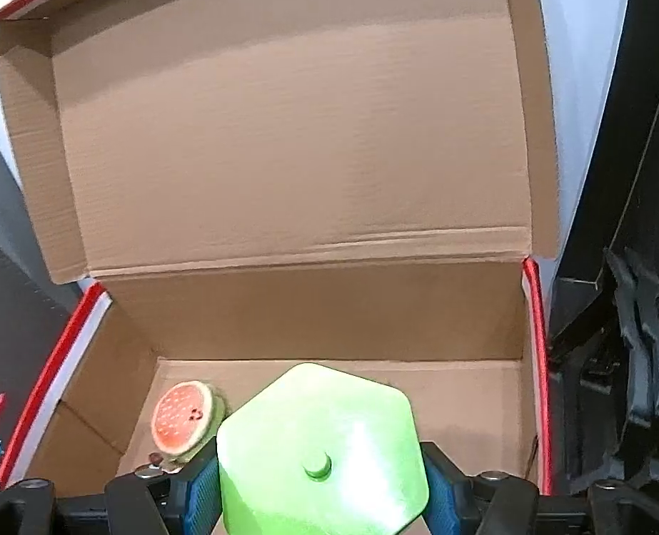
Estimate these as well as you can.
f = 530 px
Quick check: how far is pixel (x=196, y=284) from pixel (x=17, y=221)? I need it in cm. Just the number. 26.0
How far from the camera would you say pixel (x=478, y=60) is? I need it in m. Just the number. 0.259
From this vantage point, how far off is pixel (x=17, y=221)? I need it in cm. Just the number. 47.6
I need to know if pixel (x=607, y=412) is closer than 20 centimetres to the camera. no
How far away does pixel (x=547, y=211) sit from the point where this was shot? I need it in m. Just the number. 0.255
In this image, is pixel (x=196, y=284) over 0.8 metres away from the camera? no
